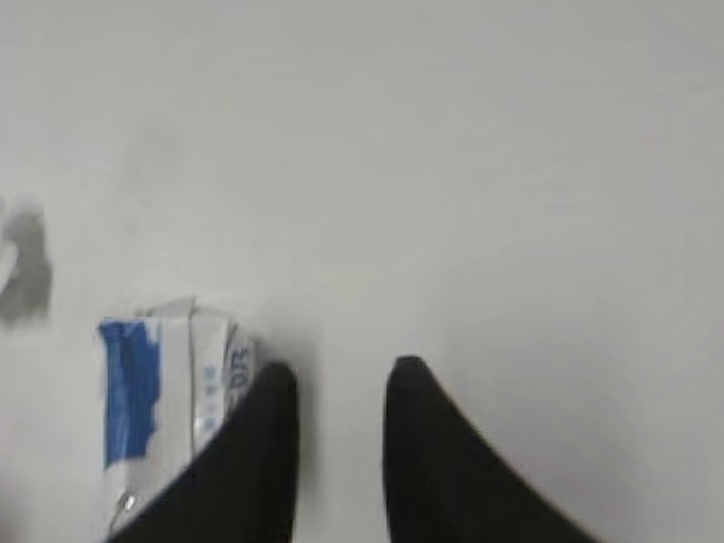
Prompt: How far is the spot at (289, 491) to the spot at (249, 181)? I need it in millimeters.
Response: 233

Prompt: How far is the spot at (330, 269) to the spot at (541, 212)? I need it in millimeters.
Response: 96

Prompt: How far is the spot at (198, 235) to the spot at (138, 121)? I need it in millimeters.
Response: 55

Prompt: which one is more distant the spot at (289, 491) or the spot at (330, 269)
Response: spot at (330, 269)

Prompt: Depth of the spot at (620, 496) from the viewer? I need it in millimeters.
Response: 329

Prompt: The spot at (249, 181) is how far from the camera? I need it in millimeters.
Response: 329

